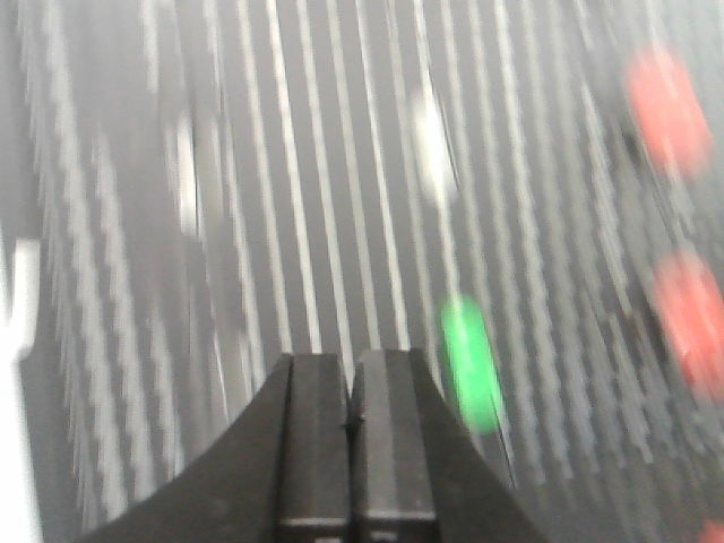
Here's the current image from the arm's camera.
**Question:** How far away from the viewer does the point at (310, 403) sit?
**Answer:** I'd estimate 9.7 cm.

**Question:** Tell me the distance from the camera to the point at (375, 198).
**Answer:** Estimated at 30.1 cm.

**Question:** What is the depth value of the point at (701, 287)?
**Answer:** It's about 32.1 cm away.

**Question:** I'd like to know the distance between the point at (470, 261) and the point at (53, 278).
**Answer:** About 21.7 cm apart.

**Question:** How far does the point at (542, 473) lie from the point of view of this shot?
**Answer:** That's 30.8 cm.

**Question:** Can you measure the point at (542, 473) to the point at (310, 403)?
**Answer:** I get 25.8 cm.

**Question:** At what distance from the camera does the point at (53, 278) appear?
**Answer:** That's 28.5 cm.

